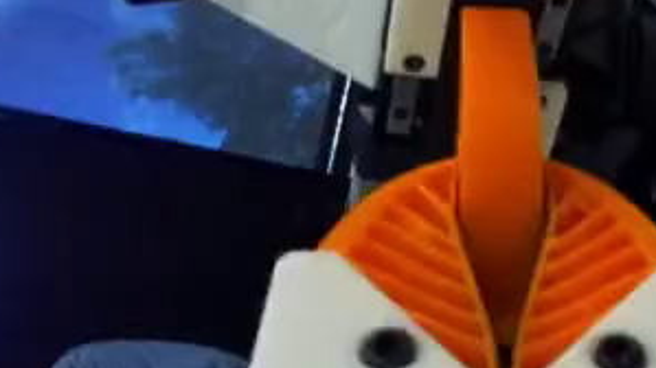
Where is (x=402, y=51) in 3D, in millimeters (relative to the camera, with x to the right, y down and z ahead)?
(25, -46, 274)

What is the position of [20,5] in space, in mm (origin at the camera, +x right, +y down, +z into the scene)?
(-911, -549, 2627)

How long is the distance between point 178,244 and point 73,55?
1190 mm

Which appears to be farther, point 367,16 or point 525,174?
point 367,16

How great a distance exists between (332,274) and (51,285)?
1533 mm

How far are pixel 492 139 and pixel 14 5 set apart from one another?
2685 mm

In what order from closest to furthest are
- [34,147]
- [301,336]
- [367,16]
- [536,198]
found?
[301,336], [536,198], [367,16], [34,147]

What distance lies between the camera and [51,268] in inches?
63.49

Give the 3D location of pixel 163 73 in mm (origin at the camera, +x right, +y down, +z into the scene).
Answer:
(-498, -349, 2623)

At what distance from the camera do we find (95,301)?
5.264ft

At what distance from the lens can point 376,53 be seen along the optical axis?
29.4 centimetres

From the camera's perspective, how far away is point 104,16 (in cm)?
263.8

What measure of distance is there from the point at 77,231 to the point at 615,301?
5.139 ft

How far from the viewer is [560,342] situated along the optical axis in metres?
0.150

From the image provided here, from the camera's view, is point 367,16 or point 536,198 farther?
point 367,16

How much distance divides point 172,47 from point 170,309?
48.70 inches

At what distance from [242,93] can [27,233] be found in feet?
3.631

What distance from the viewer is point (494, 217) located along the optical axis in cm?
17.4

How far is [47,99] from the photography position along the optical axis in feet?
8.478

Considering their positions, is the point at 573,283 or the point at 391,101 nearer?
the point at 573,283

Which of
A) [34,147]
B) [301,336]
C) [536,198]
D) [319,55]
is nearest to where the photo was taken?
[301,336]

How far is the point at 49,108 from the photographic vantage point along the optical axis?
2.580m

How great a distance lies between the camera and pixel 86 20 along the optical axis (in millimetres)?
2634
